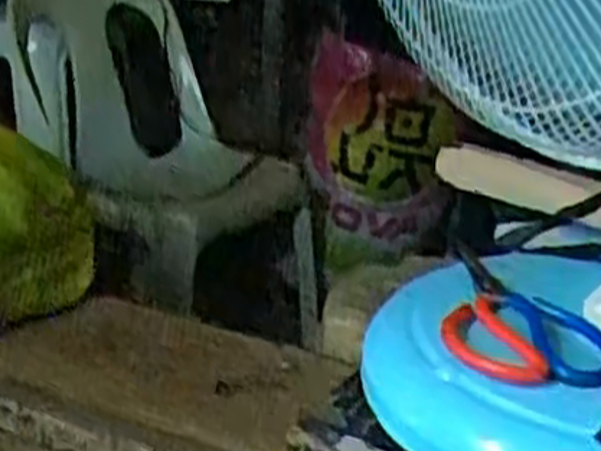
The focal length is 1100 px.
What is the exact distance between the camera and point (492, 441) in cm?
63.2

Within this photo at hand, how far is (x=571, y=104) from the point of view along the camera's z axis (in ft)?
1.826

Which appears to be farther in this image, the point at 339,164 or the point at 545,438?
the point at 339,164

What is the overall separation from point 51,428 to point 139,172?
1.381 meters

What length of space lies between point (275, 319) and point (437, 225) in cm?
45.1

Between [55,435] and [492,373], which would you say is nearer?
[492,373]

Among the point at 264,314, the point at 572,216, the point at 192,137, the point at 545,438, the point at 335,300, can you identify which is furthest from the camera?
the point at 192,137

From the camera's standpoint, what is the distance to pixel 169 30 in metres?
2.320

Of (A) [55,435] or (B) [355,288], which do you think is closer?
(A) [55,435]

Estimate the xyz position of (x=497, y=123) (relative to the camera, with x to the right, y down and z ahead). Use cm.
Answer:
(11.4, -5.9, 64.2)

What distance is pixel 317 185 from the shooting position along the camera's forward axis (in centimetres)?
224.0

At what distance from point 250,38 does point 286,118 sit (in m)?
0.199

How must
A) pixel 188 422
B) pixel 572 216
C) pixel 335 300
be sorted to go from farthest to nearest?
pixel 335 300 > pixel 188 422 > pixel 572 216

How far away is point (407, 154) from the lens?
2198 mm

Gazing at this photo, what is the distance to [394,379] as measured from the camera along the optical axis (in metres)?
0.701

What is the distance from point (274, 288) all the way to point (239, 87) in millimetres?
533

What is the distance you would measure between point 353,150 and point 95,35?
1.869 feet

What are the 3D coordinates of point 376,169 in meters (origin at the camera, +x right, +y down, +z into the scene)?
(0.153, -0.113, 2.219)

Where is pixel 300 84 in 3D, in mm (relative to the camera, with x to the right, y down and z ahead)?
(0, -286, 2241)

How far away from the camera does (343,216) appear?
226.8 cm

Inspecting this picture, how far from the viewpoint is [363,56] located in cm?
207.6

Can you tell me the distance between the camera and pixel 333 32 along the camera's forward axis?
2064 millimetres

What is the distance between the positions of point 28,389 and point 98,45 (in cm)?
126.2
